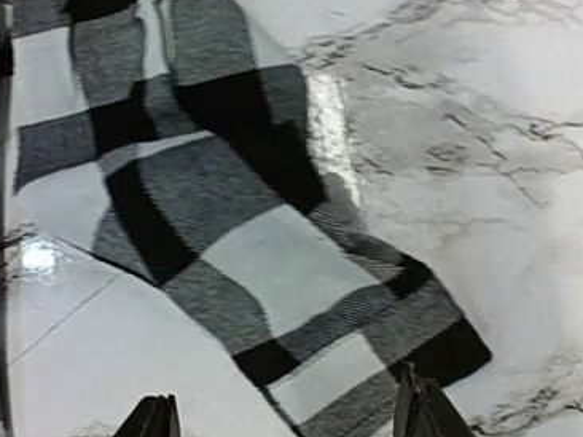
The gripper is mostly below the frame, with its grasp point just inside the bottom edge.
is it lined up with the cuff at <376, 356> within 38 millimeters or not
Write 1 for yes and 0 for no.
0
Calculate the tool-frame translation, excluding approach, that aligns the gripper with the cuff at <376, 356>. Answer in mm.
Right 34 millimeters / down 46 millimeters.
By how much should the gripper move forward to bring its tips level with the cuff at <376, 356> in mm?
57 millimeters.
